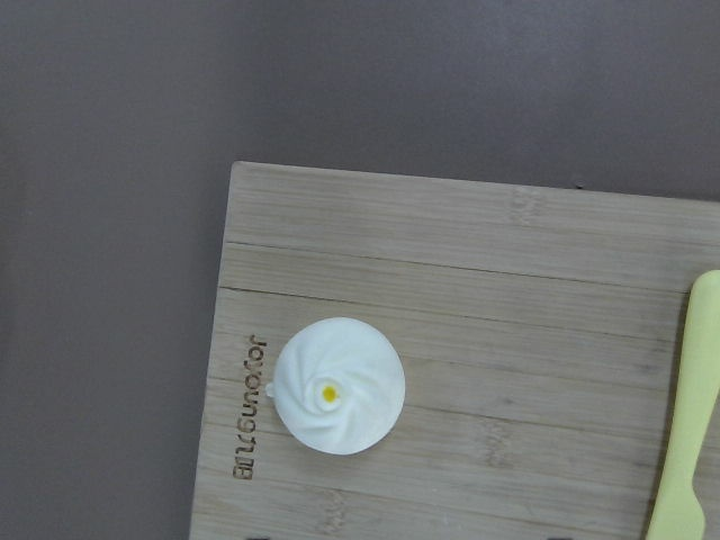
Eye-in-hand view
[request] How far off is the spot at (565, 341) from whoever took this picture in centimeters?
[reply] I'd estimate 24.3 cm.
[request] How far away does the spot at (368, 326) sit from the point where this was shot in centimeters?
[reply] Depth: 23.9 cm.
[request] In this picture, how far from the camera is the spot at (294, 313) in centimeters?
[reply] Somewhere near 25.8 cm.
